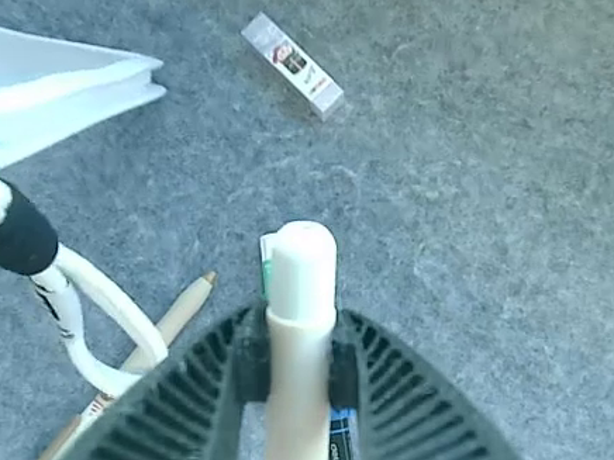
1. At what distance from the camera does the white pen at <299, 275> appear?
11.4 centimetres
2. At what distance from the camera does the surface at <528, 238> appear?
30.9 centimetres
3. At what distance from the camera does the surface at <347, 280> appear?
30.9 centimetres
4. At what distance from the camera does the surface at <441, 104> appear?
32.3 centimetres
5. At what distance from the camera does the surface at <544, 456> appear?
29.1 centimetres
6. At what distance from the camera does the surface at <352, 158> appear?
32.0 centimetres
